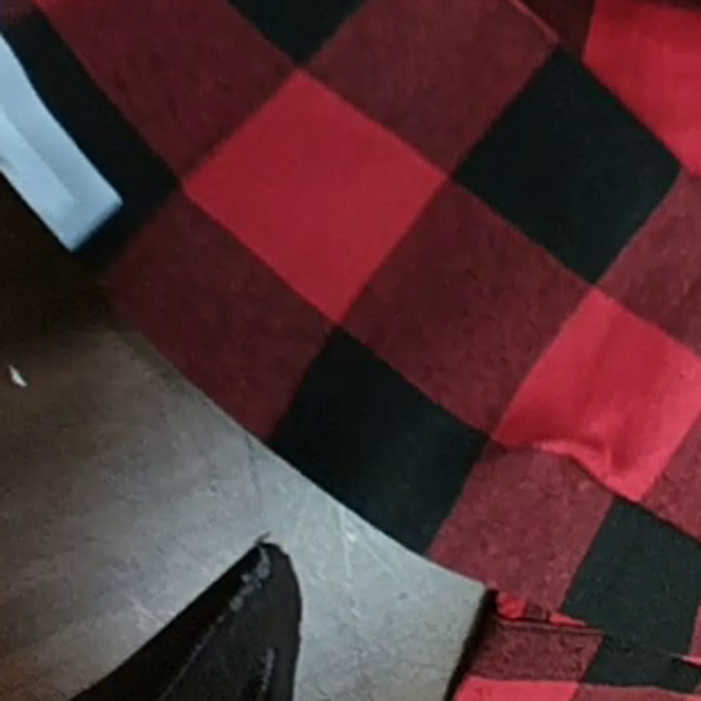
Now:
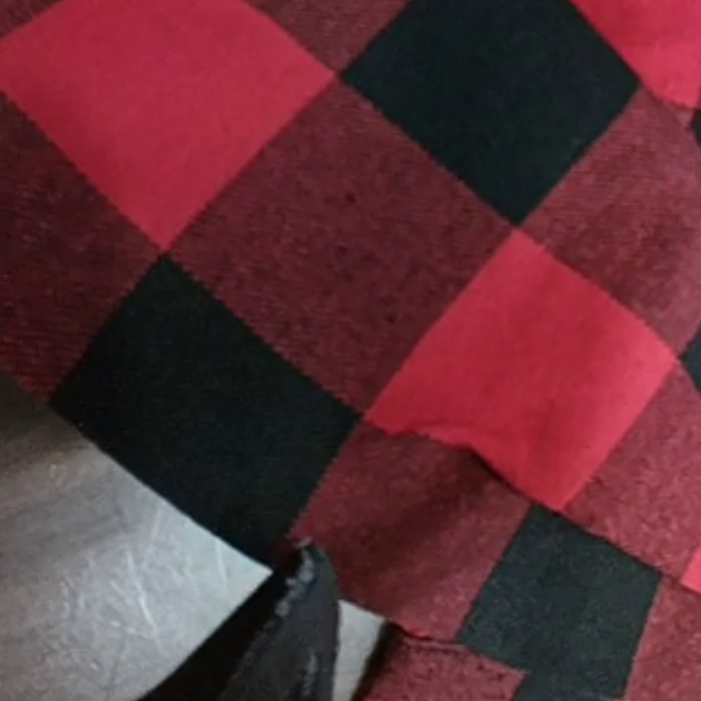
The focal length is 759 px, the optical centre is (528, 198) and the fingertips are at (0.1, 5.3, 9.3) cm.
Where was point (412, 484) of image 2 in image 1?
[529, 485]
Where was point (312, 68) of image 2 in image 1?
[430, 172]
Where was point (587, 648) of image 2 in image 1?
[659, 612]
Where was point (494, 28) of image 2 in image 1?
[567, 131]
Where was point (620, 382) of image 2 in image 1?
[678, 399]
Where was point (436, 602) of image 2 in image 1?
[546, 580]
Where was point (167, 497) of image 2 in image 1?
[353, 506]
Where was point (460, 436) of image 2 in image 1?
[563, 447]
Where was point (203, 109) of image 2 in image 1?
[354, 211]
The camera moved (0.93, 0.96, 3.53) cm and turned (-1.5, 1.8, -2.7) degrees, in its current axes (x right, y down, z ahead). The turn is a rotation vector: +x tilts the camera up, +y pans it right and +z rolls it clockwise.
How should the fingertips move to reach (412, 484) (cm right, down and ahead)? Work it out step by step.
In image 1: (529, 485)
Lens distortion: large, but it has little effect on this depth
With the camera's turn undone = (529, 485) rotated by (1.5, -1.8, 2.7) degrees = (492, 462)
Shift in x = 492 - 412 = 80 px
Pixels from centre = 492 - 528 = -36 px
Depth = (focal length × move right - pixels from centre × move ahead) / shift = (759 × 0.93 - (-36) × 3.53) / 80 = (705.87 - (-127.08)) / 80 = 832.95 / 80 = 10.4 cm
Right of the camera ≈ -1.7 cm
Down from the camera ≈ 4.1 cm
Offset = (right, down, depth) - fingertips = (-1.7, 4.1, 10.4) - (0.1, 5.3, 9.3) = (-1.8, -1.2, 1.1) cm
Between the fingers? maybe
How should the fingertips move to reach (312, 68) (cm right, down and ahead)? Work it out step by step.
In image 1: (430, 172)
Lens distortion: too large to triangulate
Depth ≈ 11.0 cm
Right of the camera = (x - centre x) × depth / focal length = (312 - 528) × 11.0 / 759 = -3.1 cm
Down from the camera = (y - centre y) × depth / focal length = (68 - 198) × 11.0 / 759 = -1.9 cm
Offset = (right, down, depth) - fingertips = (-3.1, -1.9, 11.0) - (0.1, 5.3, 9.3) = (-3.2, -7.2, 1.7) cm
Between the fingers? no
